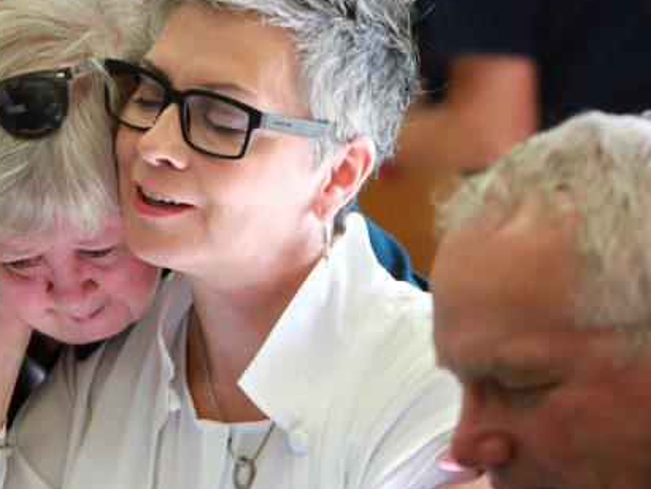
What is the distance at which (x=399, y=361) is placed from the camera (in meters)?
4.05

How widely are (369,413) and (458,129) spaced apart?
9.77 ft

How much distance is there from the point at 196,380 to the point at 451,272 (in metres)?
1.33

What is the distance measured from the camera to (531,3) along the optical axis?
679 cm

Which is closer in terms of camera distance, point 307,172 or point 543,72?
point 307,172

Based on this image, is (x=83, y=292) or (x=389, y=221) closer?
(x=83, y=292)

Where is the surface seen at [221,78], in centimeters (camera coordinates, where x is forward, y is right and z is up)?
(393, -11, 18)

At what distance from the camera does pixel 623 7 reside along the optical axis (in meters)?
6.74

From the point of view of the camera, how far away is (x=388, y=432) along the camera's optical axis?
156 inches

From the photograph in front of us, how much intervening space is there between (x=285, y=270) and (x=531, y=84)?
109 inches

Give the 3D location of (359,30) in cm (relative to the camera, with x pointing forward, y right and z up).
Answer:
(407, 4, 24)

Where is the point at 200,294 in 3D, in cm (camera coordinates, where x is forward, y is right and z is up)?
(422, -15, -6)

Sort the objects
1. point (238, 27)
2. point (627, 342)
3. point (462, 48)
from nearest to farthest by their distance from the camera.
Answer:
point (627, 342)
point (238, 27)
point (462, 48)

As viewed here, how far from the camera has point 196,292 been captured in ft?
13.9

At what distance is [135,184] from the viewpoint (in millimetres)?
3985

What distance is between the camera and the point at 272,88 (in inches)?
155

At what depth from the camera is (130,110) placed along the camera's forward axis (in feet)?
13.3

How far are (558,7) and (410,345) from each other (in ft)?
9.27

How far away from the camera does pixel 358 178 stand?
417 centimetres

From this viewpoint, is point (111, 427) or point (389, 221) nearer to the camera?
point (111, 427)

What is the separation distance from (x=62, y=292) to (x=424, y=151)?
9.28 ft

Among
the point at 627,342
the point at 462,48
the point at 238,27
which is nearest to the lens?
the point at 627,342

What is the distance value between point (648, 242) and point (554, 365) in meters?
0.14
